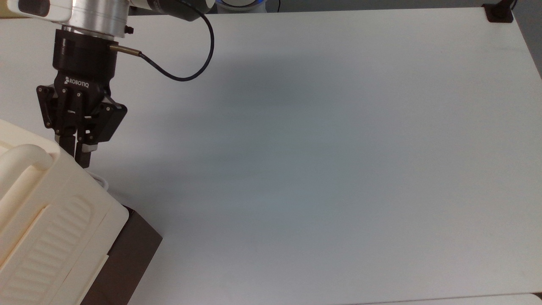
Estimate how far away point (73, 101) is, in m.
0.497
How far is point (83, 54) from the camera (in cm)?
46.4
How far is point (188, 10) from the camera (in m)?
0.539
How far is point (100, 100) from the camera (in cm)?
48.8
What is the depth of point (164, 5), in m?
0.539
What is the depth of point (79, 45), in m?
0.460
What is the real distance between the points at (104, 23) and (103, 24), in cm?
0.2
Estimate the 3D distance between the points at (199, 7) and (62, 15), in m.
0.180
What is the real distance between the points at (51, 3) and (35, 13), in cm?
2.5
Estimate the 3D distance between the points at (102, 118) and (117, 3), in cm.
14.5
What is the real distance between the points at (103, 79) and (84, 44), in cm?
4.7
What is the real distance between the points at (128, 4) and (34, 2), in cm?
10.5
